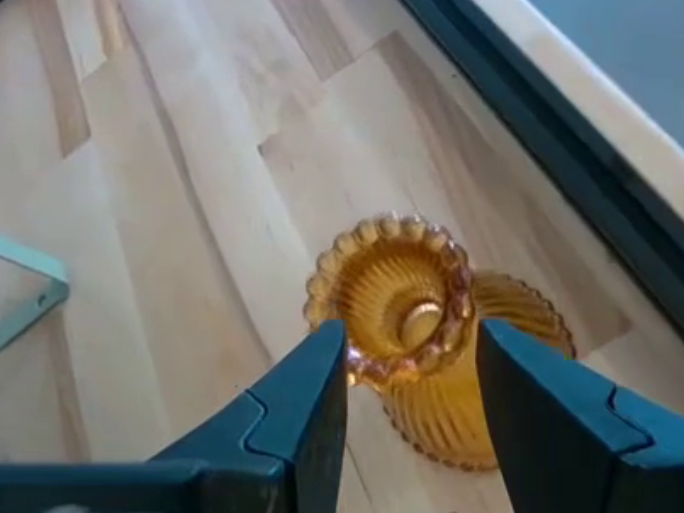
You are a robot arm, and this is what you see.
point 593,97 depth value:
210 millimetres.
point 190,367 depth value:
249 millimetres.
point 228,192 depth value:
277 millimetres.
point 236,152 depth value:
284 millimetres.
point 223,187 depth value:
279 millimetres.
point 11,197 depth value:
351 millimetres.
